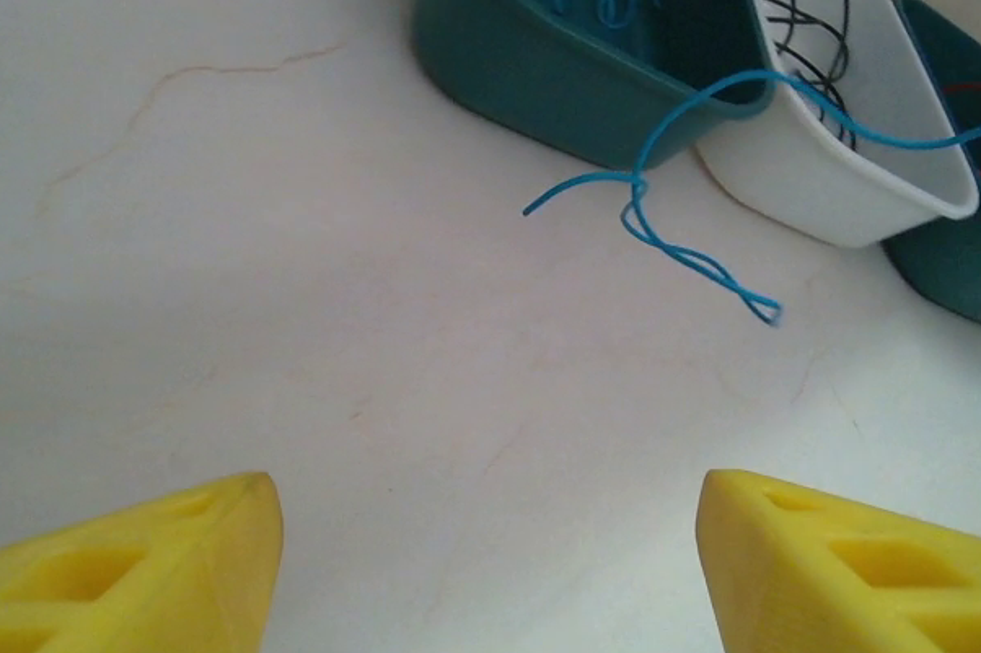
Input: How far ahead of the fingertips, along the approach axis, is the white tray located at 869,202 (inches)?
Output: The white tray located at 869,202: 9.2 inches.
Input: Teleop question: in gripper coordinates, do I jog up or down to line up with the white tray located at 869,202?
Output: You'd move down.
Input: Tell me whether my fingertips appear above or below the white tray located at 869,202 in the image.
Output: The fingertips appear below the white tray located at 869,202 in the image.
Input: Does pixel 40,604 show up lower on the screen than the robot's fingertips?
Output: Yes.
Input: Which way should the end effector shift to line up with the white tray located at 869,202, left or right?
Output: My answer: right.
